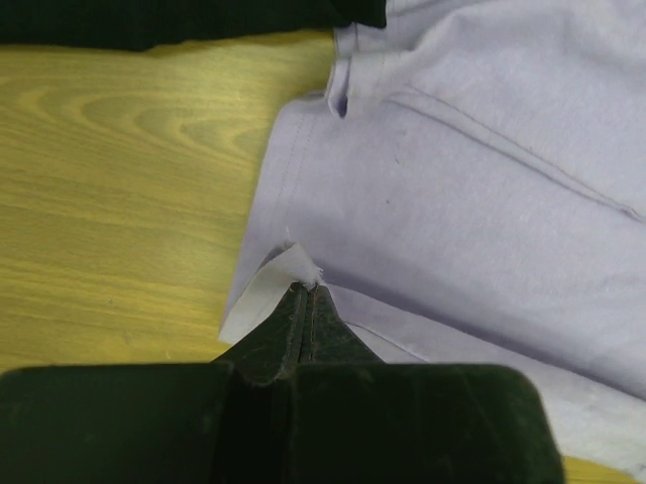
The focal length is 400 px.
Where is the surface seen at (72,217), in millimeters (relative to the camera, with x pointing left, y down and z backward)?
(140, -17, -215)

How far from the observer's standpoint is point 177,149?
20.6cm

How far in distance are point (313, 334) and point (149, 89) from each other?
0.545 feet

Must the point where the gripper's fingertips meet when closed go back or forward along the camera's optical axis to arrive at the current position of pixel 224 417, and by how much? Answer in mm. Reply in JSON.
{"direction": "back", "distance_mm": 111}

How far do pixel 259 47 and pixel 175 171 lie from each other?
77 millimetres

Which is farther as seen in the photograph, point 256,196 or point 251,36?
point 256,196

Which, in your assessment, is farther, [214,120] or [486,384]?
[214,120]

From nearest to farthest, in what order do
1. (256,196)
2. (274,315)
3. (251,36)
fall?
(274,315) < (251,36) < (256,196)

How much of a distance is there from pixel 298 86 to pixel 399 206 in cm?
8.3

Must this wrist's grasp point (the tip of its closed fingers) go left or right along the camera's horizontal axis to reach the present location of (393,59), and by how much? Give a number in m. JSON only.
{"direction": "right", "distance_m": 0.035}

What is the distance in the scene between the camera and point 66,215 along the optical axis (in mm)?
215

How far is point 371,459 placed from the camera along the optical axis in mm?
30

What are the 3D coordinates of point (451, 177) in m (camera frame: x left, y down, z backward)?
(-0.069, -0.038, -0.216)

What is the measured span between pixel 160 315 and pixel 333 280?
0.347ft

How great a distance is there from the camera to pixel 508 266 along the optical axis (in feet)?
0.77

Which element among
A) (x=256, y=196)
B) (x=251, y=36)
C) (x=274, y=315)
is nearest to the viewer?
(x=274, y=315)

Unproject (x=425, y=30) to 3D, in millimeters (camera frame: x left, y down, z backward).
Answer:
(-48, -104, -188)

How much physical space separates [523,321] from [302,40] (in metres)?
0.21

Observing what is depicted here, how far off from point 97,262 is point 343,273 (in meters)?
0.14

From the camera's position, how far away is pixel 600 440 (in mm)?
269

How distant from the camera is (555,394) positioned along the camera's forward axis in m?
0.25

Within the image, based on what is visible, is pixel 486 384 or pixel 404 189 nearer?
pixel 486 384

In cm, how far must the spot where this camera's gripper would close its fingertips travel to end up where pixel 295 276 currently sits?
3.4

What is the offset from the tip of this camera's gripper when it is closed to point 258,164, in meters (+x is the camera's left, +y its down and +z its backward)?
(0.030, -0.060, -0.060)

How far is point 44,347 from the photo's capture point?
0.790ft

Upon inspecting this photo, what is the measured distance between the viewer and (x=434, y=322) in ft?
0.79

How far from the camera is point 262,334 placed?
0.09 metres
